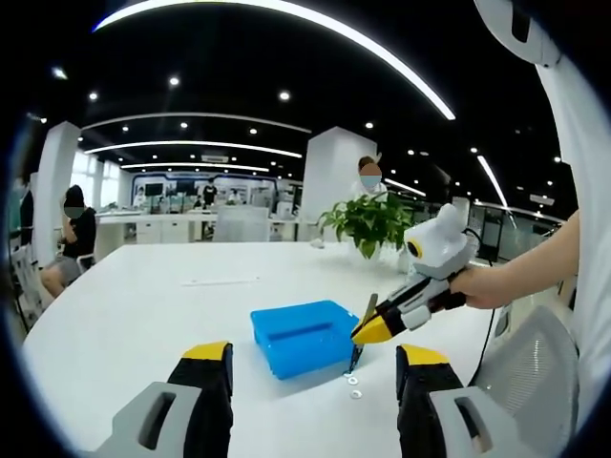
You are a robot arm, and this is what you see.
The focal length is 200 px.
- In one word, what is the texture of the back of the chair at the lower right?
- Mesh
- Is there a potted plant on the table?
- Yes, there is
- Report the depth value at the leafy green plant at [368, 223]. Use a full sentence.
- The estimated depth of the leafy green plant at [368, 223] from the camera is 0.71 meters.
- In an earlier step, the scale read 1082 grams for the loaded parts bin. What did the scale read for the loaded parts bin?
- 1082 grams
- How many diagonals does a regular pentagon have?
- A regular pentagon has five diagonals.
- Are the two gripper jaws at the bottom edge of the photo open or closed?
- Open, spread apart
